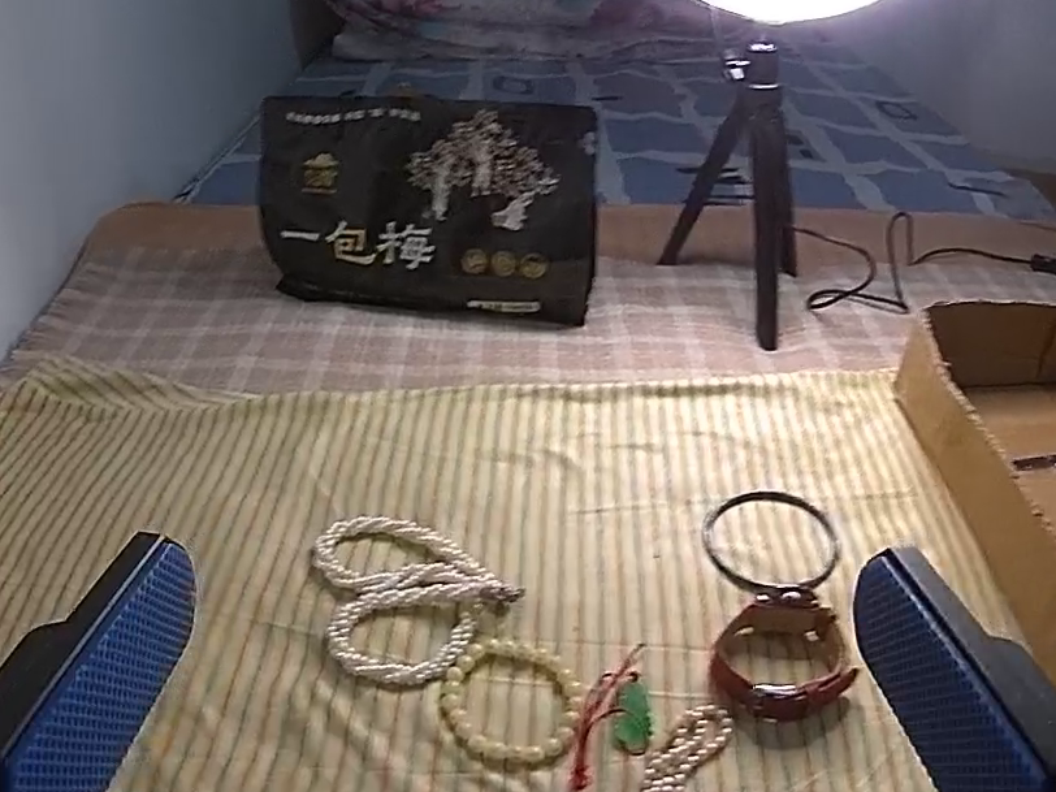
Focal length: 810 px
In this image, the depth of the black snack bag at x=385, y=199 is roughly 21.1 inches.
From the image, the width of the black snack bag at x=385, y=199 is estimated at 5.6 inches.
As the crow flies, the tripod at x=754, y=122 to the brown leather watch at x=790, y=615 is 12.9 inches.
Measured from the camera, the tripod at x=754, y=122 is 20.2 inches away.
